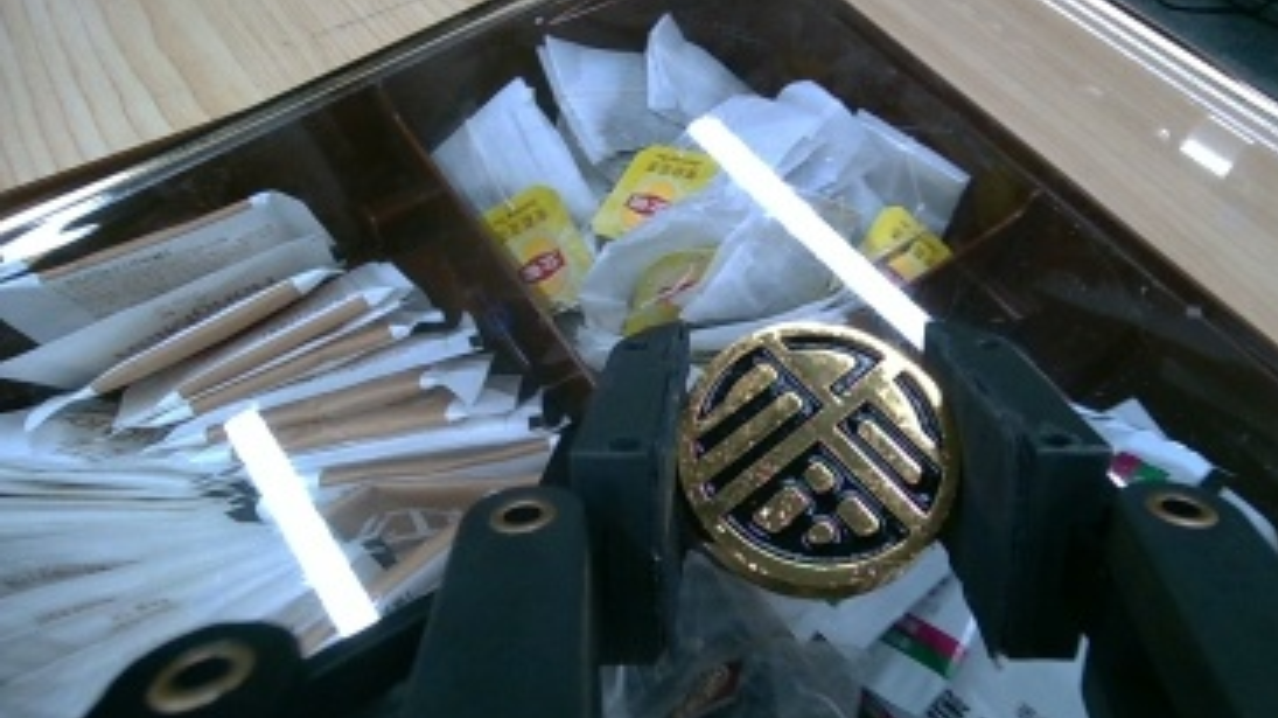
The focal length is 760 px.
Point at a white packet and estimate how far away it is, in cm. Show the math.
Location: (54, 302)
Endpoints: (150, 235), (168, 288)
Size in pixels = √((168 − 150)² + (288 − 235)²) = 56 px
Physical size ≈ 1.3 cm
Depth = focal length × physical size / size in pixels = 760 × 1.3 / 56 = 17.6 cm
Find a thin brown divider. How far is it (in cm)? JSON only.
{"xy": [1055, 278], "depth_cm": 20.7}
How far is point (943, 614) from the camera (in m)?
0.147
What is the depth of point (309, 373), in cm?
17.5
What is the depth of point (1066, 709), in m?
0.144
